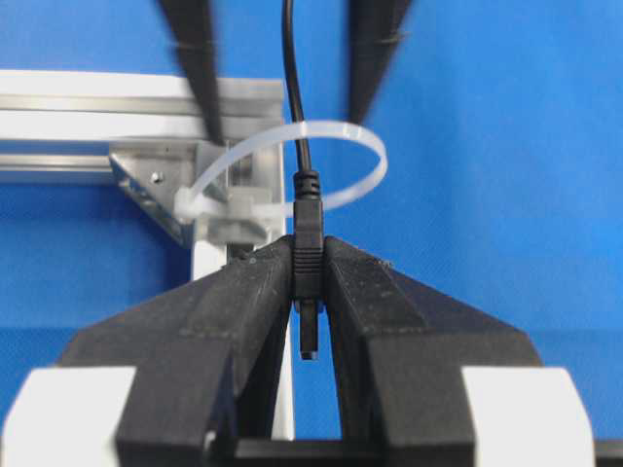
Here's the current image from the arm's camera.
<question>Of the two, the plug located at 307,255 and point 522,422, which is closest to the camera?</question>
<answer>Point 522,422</answer>
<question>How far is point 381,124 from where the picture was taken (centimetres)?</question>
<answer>Around 26.4 cm</answer>
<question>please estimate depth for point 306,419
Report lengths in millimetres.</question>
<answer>Around 197 mm</answer>
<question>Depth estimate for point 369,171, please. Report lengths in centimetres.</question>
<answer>Around 24.9 cm</answer>
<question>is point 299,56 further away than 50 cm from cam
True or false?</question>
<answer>False</answer>
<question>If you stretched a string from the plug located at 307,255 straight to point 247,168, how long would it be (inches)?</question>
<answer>Around 2.9 in</answer>
